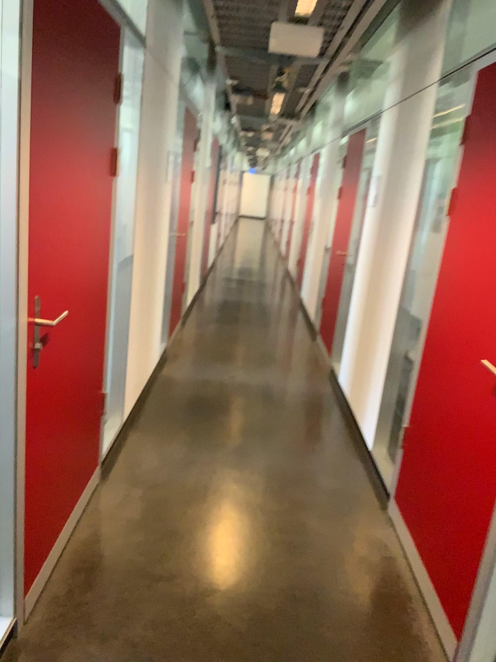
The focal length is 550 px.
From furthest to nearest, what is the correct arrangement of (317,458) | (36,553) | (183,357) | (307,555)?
1. (183,357)
2. (317,458)
3. (307,555)
4. (36,553)

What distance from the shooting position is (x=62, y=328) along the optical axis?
194cm

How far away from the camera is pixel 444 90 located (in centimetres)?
281

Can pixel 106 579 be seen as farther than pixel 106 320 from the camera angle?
No

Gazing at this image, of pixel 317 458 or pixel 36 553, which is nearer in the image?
pixel 36 553

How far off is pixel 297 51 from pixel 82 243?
1896 millimetres

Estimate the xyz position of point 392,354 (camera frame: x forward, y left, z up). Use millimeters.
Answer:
(3199, -842, -176)

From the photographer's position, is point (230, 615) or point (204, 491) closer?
point (230, 615)

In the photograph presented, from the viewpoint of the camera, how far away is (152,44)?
117 inches

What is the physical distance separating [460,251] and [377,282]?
4.67 feet

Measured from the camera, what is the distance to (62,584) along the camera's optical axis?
2.08 metres

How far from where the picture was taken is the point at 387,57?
4023 millimetres

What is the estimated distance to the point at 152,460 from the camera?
3045mm

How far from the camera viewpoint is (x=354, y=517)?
8.98 feet

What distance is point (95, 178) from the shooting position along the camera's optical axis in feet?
6.81

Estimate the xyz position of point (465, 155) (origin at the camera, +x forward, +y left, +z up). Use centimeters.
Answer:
(227, -90, 69)

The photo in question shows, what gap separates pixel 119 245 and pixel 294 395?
2129 millimetres

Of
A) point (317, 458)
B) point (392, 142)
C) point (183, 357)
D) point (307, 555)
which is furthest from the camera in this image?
point (183, 357)

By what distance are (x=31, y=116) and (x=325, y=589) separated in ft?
6.51

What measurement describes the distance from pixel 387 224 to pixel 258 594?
238 cm

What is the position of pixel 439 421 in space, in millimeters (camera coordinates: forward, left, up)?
(2318, -805, -409)

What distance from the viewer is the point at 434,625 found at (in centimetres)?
206

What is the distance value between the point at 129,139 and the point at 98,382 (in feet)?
3.72
